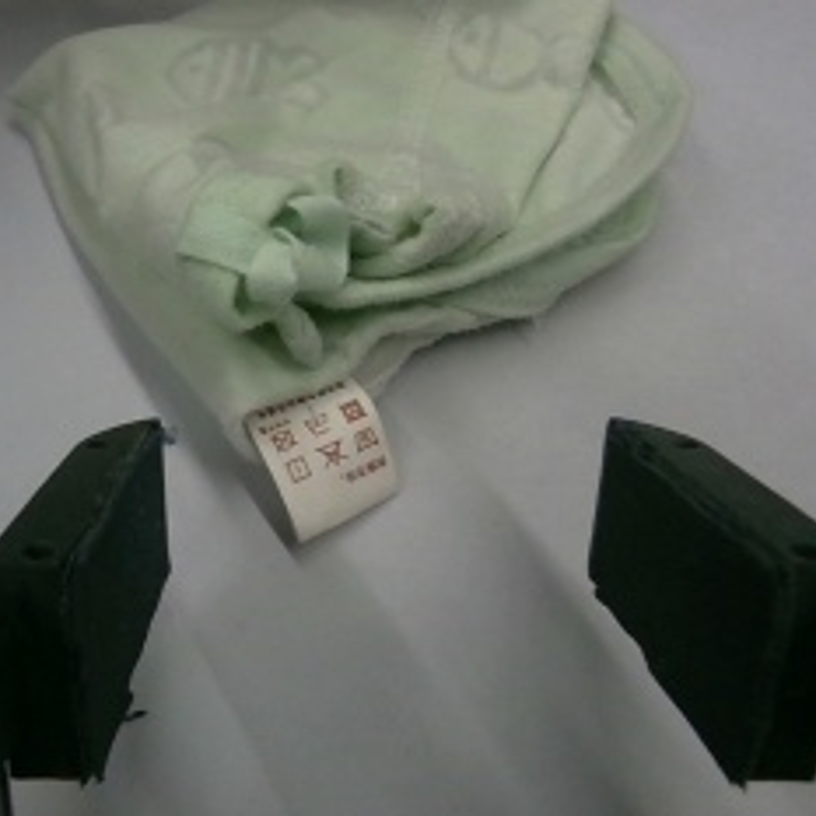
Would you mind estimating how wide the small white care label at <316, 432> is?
2.0 centimeters

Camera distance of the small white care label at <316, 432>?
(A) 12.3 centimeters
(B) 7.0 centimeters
A

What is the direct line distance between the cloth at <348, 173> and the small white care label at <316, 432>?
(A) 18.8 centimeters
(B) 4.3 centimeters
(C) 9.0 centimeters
B

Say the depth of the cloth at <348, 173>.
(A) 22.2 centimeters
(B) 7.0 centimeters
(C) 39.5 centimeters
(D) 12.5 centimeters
D

